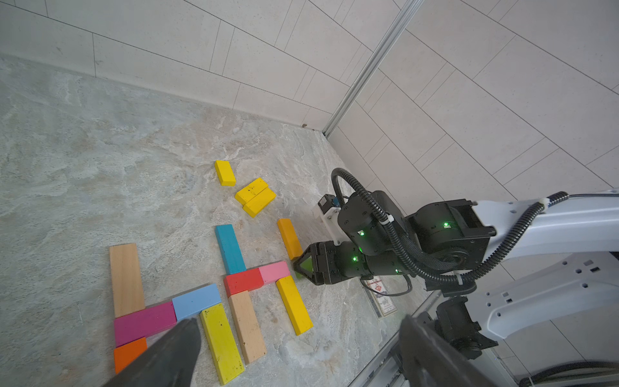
fingertips to the orange block located at <127, 352> (inches) = 10.1
the pink block located at <149, 321> left or right of hand = left
the pink block located at <149, 321> distance to camera (inches) = 10.2
